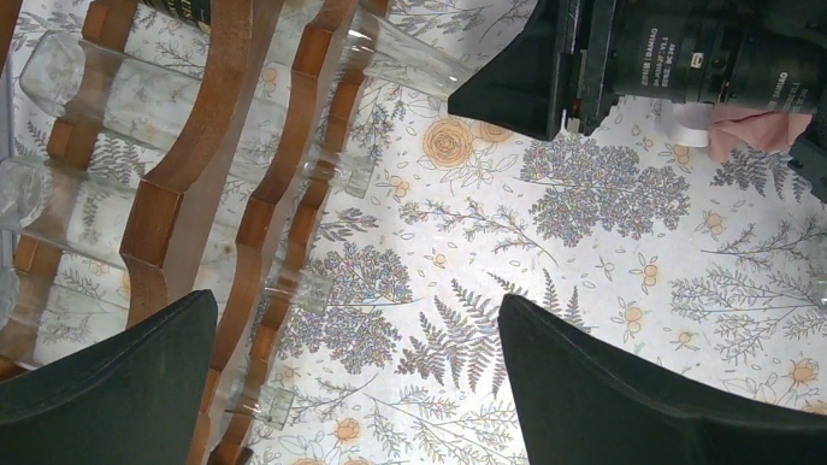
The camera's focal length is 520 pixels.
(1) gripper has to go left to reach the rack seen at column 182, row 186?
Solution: Yes
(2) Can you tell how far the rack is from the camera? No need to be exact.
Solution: 18 cm
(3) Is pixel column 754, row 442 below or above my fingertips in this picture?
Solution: Below
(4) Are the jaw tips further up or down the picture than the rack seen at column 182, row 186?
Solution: Down
